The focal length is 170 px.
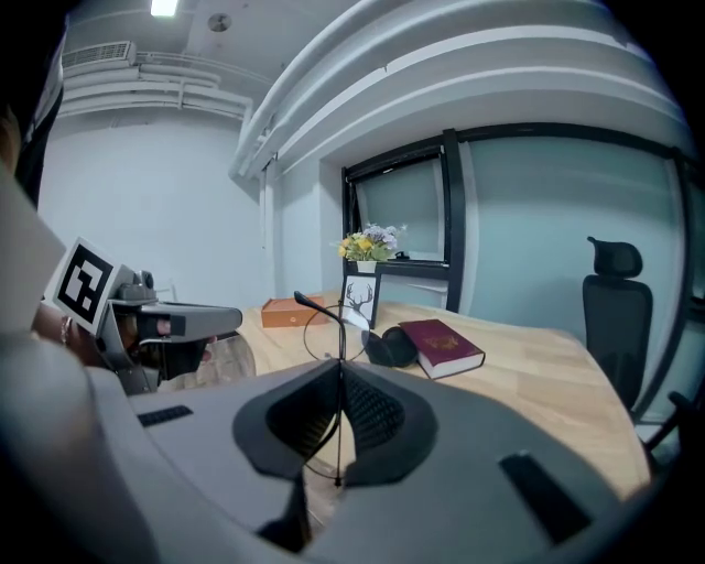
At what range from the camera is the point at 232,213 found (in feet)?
5.499

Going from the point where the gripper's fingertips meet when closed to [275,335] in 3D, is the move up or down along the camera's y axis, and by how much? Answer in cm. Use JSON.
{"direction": "down", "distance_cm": 13.8}

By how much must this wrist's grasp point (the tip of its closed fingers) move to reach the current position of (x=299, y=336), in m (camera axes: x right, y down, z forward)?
(-0.148, 0.137, 0.434)

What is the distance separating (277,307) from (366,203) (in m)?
1.247

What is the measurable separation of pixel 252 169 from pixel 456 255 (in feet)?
6.845

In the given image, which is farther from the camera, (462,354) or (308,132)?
(308,132)

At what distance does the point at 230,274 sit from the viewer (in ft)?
5.766

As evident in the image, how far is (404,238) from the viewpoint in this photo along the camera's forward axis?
4.151 feet

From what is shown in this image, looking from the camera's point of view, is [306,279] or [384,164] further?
[306,279]

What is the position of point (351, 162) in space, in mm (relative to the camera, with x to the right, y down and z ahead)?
(65, -1029, 1261)

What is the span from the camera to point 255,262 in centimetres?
195.0

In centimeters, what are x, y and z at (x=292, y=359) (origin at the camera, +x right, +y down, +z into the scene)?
(-14.1, 21.4, 41.5)

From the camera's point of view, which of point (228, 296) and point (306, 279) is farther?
point (228, 296)

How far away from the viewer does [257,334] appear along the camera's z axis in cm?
54.4

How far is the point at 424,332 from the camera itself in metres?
0.445

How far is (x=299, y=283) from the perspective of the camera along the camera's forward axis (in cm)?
164.3

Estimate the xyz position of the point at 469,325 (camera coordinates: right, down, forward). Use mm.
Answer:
(490, 174, 548)

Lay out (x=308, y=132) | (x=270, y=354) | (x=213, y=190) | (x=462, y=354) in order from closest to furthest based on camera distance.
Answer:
1. (x=462, y=354)
2. (x=270, y=354)
3. (x=308, y=132)
4. (x=213, y=190)

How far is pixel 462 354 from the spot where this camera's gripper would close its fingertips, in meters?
0.376

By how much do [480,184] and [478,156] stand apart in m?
0.183

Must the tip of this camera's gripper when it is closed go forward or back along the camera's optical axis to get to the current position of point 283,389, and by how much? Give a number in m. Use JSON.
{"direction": "back", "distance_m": 0.038}

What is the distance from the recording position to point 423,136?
826mm

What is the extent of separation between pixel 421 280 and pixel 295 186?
143.4 centimetres

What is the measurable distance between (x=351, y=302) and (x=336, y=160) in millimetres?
1243

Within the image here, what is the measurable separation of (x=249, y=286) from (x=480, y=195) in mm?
2410

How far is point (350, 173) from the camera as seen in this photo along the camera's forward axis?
1.336m

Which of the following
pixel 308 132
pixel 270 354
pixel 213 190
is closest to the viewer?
pixel 270 354
